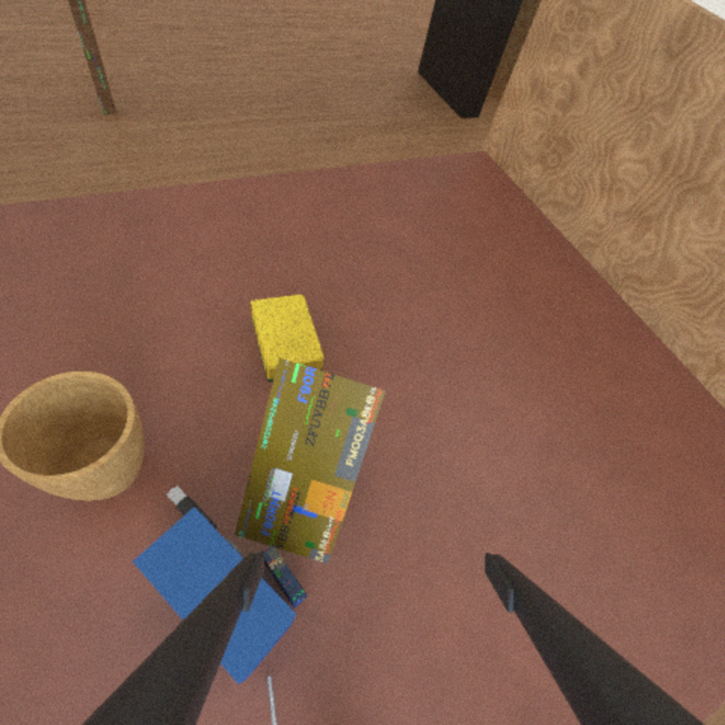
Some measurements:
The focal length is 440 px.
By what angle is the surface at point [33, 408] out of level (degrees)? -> 87°
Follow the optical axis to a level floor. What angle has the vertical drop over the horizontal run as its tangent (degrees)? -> 55°
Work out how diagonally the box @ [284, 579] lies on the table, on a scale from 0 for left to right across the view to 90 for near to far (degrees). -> 50°
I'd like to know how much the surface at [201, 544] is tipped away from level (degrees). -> 0°
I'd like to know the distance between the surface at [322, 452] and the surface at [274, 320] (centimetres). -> 20 cm
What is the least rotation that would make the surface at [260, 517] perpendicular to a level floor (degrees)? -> 39°
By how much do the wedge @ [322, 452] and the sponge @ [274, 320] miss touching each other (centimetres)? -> 6 cm
